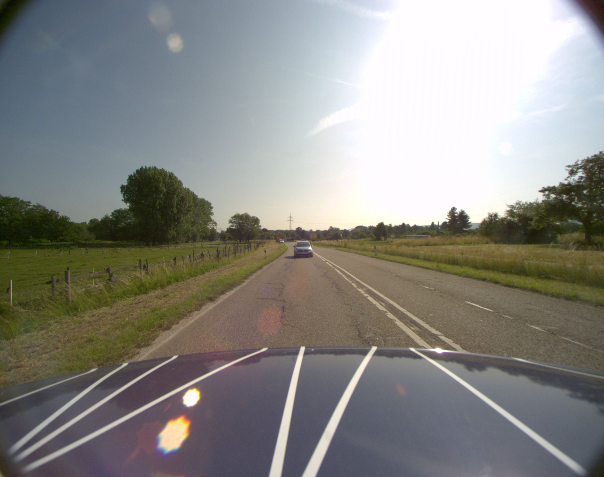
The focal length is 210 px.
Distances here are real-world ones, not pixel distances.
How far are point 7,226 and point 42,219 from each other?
8.95m

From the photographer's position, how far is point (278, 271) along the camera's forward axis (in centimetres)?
1161

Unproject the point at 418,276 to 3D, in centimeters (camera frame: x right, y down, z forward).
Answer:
(506, 154, 929)

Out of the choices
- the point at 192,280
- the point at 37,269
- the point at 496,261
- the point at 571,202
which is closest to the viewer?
the point at 496,261

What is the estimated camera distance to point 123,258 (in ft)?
123

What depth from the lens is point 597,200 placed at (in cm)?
1750

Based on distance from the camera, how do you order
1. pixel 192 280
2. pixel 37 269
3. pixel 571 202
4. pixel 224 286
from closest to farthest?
pixel 224 286, pixel 192 280, pixel 571 202, pixel 37 269

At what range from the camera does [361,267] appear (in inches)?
491

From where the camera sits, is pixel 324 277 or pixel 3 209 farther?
pixel 3 209

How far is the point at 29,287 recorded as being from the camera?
45.5ft

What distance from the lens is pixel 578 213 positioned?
2088 centimetres

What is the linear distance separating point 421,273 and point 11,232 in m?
106

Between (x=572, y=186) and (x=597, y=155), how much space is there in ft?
8.63

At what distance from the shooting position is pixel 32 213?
6690 cm

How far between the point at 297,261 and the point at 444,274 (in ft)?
32.8

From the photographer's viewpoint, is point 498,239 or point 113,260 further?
point 113,260

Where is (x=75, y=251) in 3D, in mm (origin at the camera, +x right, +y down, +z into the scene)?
(-55337, 2693, 51571)

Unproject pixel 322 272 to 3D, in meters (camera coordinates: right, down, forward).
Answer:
(1.00, 1.62, 11.01)

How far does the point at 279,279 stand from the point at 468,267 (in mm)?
9342

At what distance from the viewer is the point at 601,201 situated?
682 inches

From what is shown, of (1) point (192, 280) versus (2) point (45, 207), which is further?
(2) point (45, 207)

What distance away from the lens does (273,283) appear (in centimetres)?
833

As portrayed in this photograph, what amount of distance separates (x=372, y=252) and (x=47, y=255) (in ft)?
202
